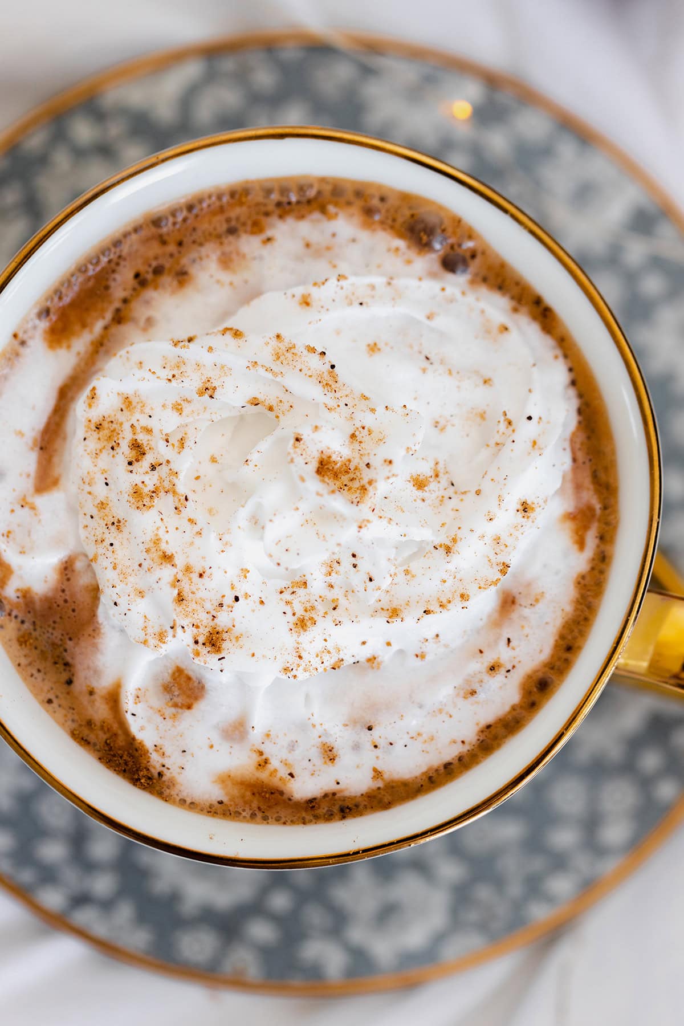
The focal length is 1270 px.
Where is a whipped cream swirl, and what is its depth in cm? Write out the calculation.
Pixel: (322, 476)
Edge pixels: (88, 550), (572, 394)
Apparent size = √((572 − 88)² + (550 − 394)²) = 509 px
Actual size ≈ 6.1 cm
Depth = focal length × actual size ÷ apparent size = 1270 × 6.1 ÷ 509 = 15.2 cm
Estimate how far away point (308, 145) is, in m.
0.157
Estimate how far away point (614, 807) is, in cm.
19.5
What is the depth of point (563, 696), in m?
0.159
